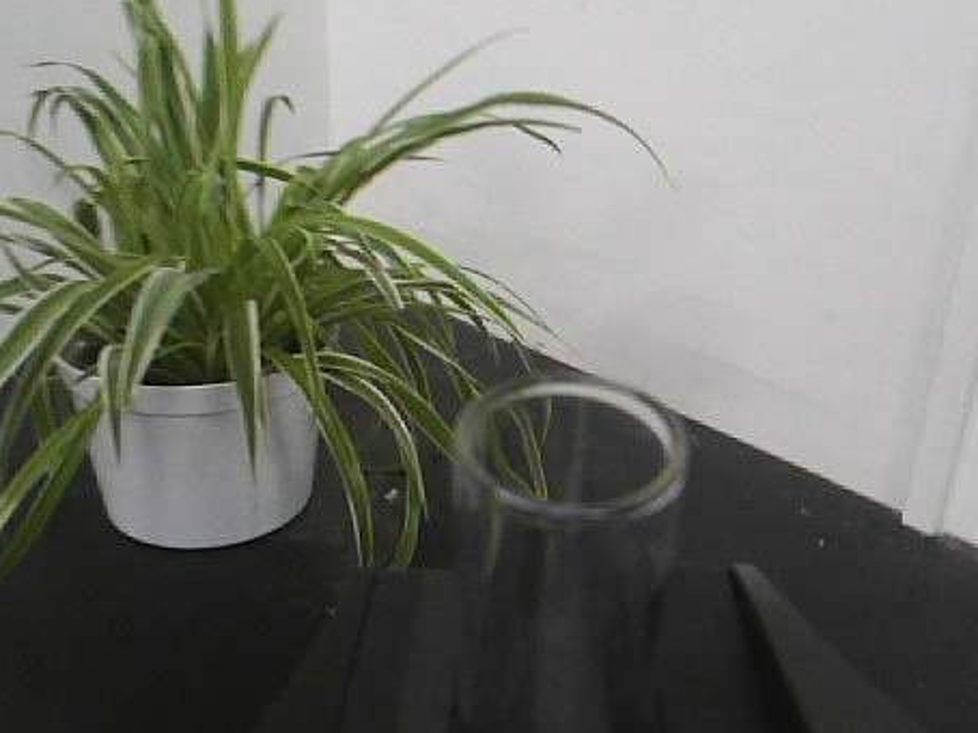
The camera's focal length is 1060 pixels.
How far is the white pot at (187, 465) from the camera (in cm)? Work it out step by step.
Actual span ≈ 13.8 cm
Opposite edges: (97, 474), (315, 453)
Span in the image = √((315 − 97)² + (474 − 453)²) = 219 px
Depth = focal length × actual span ÷ span in the image = 1060 × 13.8 ÷ 219 = 66.8 cm
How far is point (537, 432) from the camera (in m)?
0.107
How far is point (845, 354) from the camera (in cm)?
80.0
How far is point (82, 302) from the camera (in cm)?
56.6
